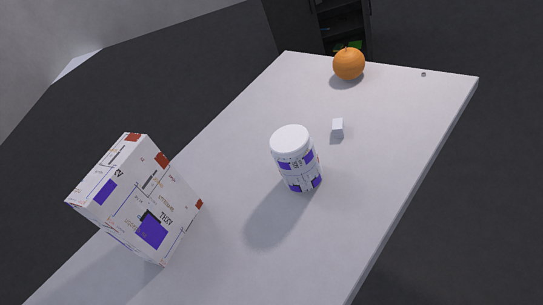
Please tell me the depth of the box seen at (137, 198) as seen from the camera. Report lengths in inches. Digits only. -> 21.2
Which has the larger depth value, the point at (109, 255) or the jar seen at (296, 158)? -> point at (109, 255)
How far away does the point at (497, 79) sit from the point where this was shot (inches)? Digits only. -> 73.9
